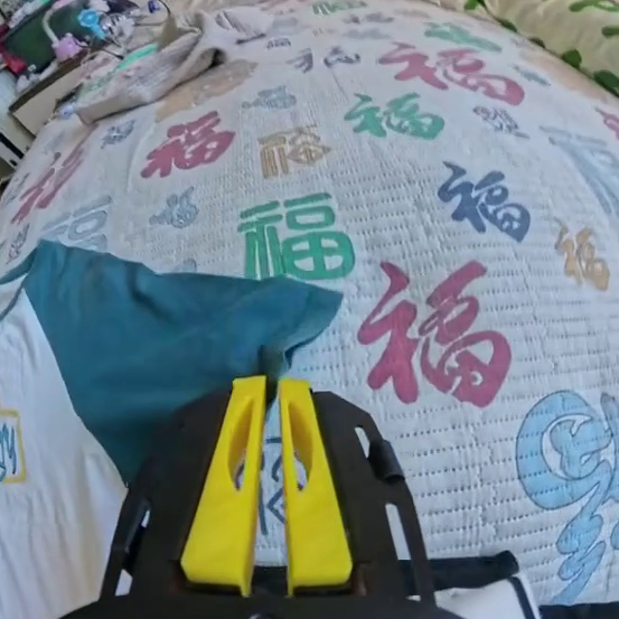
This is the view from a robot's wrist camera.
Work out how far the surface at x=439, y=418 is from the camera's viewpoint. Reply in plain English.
Along the camera's viewing axis, the surface at x=439, y=418 is 0.18 meters out.
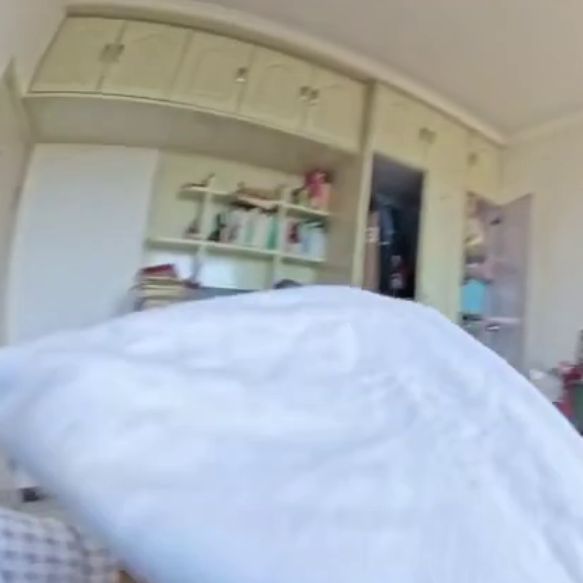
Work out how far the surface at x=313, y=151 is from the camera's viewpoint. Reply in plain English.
Along the camera's viewing axis, the surface at x=313, y=151 is 2.46 meters out.
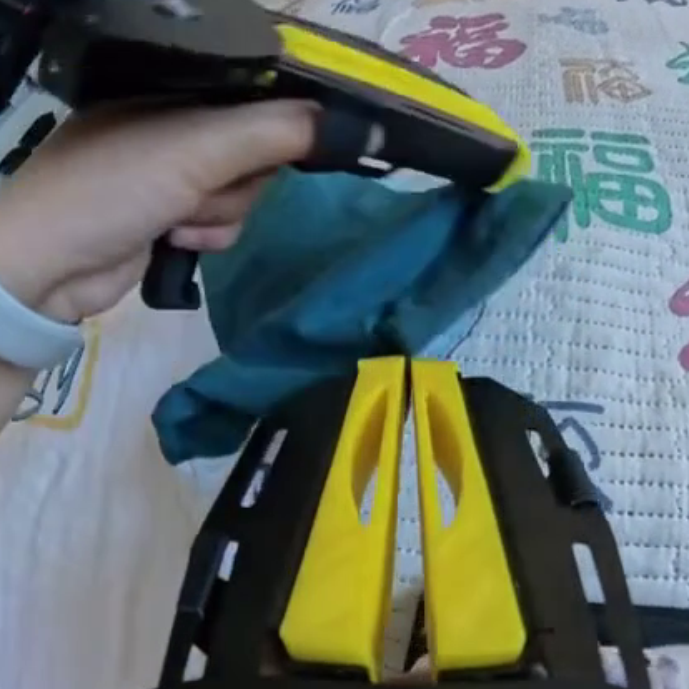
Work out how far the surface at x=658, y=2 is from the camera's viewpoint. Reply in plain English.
Along the camera's viewing axis, the surface at x=658, y=2 is 0.34 meters out.
